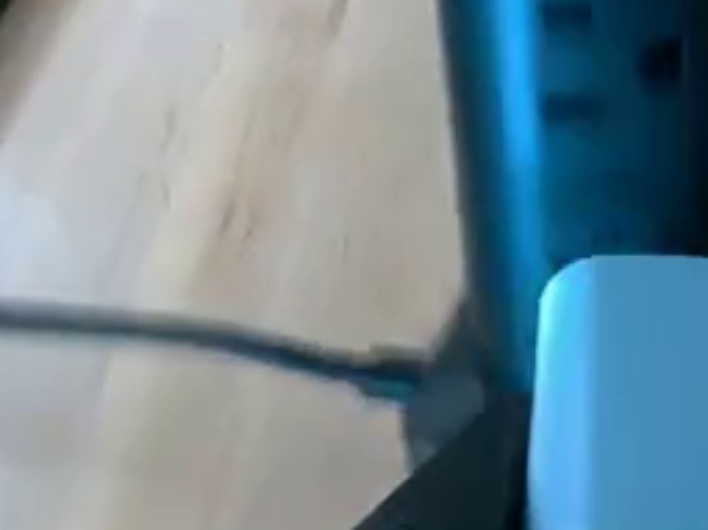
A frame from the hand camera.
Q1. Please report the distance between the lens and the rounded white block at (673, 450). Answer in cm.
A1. approx. 7.4 centimetres

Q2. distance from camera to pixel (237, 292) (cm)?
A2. approx. 27.0 centimetres

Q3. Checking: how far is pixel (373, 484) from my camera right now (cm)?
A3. approx. 22.0 centimetres

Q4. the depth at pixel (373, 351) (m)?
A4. approx. 0.243 metres

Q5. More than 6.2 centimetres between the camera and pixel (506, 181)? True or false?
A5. true

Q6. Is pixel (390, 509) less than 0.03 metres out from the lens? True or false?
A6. false

